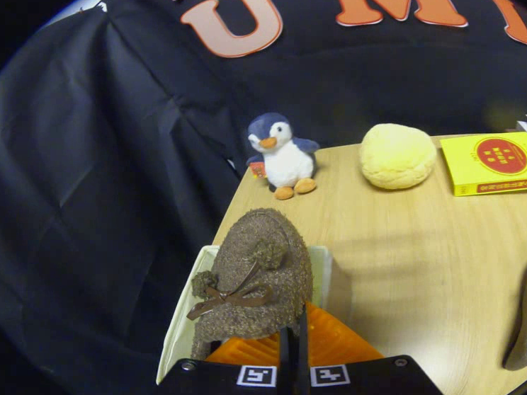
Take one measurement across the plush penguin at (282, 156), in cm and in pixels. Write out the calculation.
Real size ≈ 15.1 cm
Endpoints: (253, 156), (312, 156)
Size in the image = 312 - 253 = 59 px
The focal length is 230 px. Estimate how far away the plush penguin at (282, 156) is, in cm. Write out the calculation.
Depth = focal length · real size / size in the image = 230 · 15.1 / 59 = 58.9 cm
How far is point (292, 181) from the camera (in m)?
0.564
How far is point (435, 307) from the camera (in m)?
0.291
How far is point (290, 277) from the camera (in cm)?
13.4
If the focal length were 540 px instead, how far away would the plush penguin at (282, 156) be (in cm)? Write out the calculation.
Depth = focal length · real size / size in the image = 540 · 15.1 / 59 = 138.2 cm
